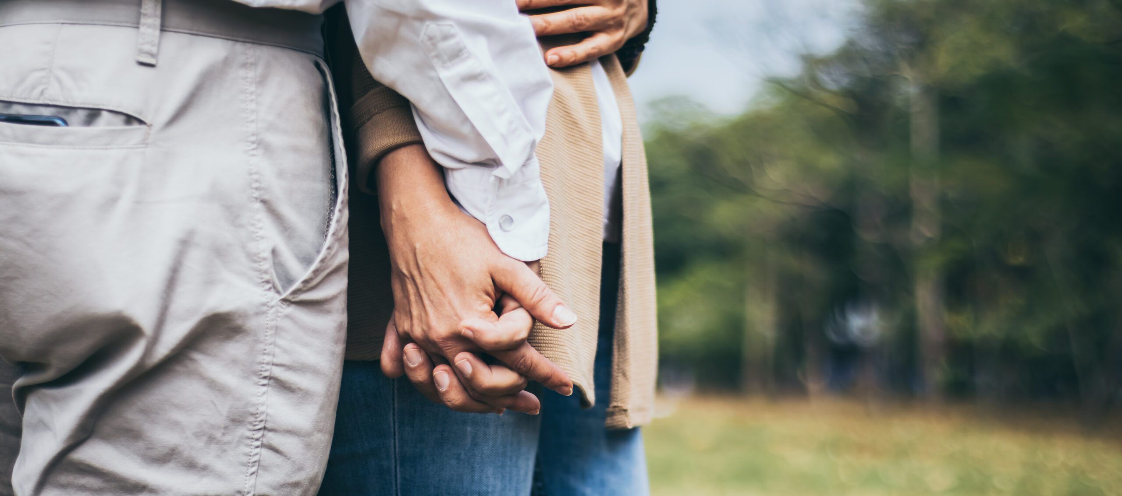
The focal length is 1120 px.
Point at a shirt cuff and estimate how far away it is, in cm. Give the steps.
Pixel: (506, 206)
Endpoints: (445, 169), (548, 243)
Size in pixels = √((548 - 445)² + (243 - 169)²) = 127 px
True size ≈ 9.0 cm
Depth = focal length × true size / size in pixels = 1120 × 9.0 / 127 = 79.4 cm
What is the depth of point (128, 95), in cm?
68.2
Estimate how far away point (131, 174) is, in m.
0.674
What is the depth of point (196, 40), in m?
0.715
